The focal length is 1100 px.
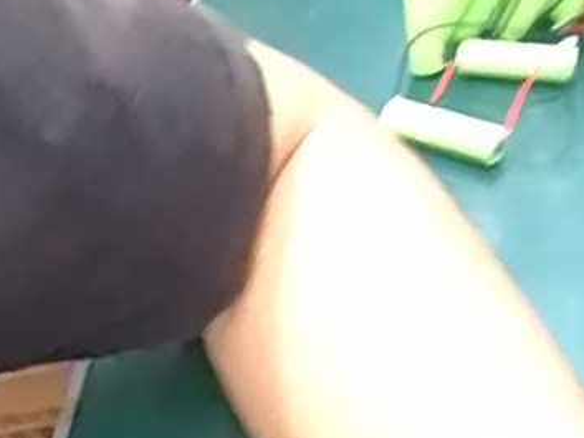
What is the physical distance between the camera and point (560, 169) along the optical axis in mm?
417

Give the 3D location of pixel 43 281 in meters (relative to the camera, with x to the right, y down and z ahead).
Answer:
(-0.062, 0.016, 0.288)

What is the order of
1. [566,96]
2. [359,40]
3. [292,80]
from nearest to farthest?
[292,80] → [566,96] → [359,40]

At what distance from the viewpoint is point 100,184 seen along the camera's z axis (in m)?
0.275

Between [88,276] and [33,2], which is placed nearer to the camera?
[33,2]

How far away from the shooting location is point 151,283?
302 millimetres

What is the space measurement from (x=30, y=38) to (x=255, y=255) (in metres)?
0.094

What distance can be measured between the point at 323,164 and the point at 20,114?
102 millimetres

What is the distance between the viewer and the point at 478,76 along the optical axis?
1.547ft

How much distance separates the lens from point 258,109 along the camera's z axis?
1.041ft

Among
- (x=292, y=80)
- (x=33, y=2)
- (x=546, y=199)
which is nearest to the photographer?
(x=33, y=2)

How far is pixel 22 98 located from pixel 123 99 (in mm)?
32

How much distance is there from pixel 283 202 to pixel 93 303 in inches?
2.34

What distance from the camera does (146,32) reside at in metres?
0.294

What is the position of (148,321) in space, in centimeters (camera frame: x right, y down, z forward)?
(-4.0, 2.8, 31.5)

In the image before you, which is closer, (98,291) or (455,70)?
(98,291)

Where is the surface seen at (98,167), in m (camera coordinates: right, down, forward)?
(-0.047, -0.013, 0.274)

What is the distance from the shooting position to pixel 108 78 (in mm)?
274

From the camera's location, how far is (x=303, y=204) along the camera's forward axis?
0.319 m

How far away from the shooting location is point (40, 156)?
0.261m

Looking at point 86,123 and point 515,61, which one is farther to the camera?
point 515,61

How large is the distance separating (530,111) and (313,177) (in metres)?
0.149

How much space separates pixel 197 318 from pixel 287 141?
0.058 meters
